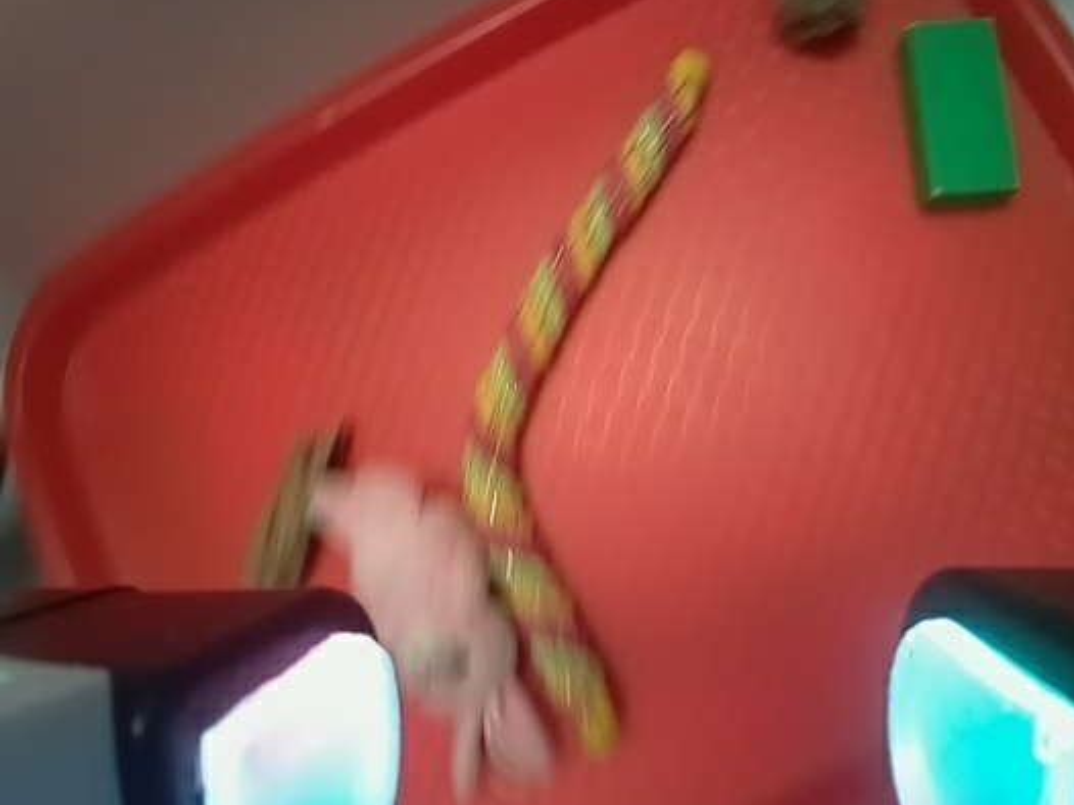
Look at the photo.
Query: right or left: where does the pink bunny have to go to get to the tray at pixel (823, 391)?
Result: right
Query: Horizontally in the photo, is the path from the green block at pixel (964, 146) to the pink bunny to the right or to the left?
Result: left
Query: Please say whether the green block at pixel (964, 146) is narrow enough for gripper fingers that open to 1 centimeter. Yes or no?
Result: no
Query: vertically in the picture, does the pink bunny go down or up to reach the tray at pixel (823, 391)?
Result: up
